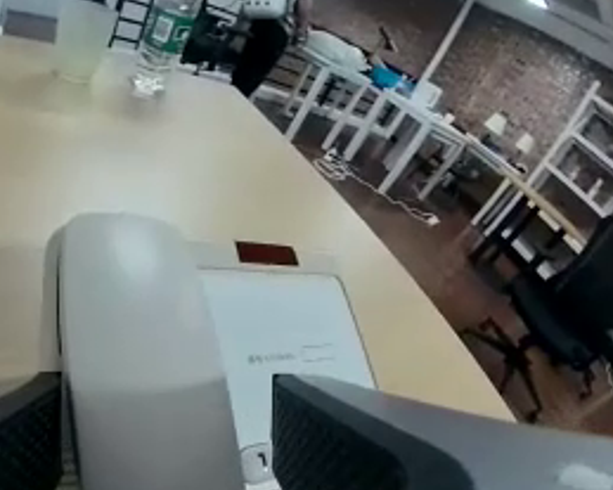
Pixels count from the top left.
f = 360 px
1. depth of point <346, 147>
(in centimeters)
Approximately 400.0cm.
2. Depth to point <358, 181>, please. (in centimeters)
Approximately 342.3cm.
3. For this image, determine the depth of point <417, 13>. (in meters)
Approximately 4.608m.
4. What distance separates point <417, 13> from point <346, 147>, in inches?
Approximately 97.2in.
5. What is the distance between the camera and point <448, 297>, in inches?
Approximately 104.4in.
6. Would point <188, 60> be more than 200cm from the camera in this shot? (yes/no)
Yes.
